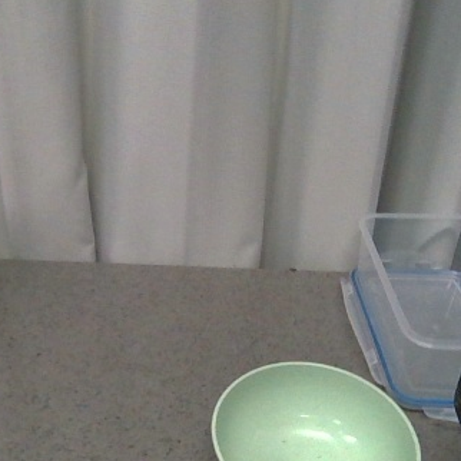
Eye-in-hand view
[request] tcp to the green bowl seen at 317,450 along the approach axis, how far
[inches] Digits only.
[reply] 8.6
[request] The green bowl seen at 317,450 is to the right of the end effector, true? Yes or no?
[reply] yes
